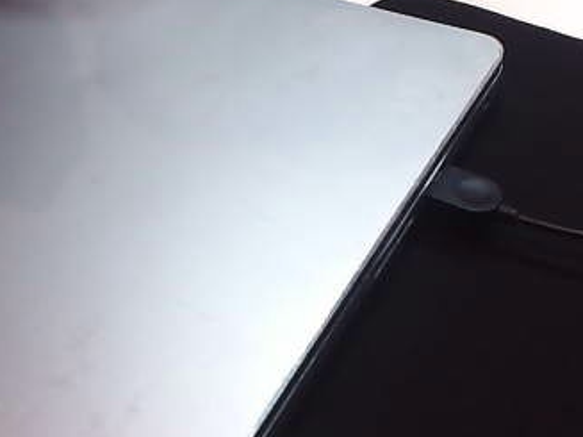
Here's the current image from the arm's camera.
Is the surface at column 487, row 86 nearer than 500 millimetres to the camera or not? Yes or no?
yes
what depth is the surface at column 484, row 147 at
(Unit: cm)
26 centimetres
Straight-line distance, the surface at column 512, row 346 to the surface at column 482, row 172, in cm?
6 centimetres
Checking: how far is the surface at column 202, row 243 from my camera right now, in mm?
212 millimetres
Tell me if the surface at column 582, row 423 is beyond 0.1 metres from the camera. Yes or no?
yes
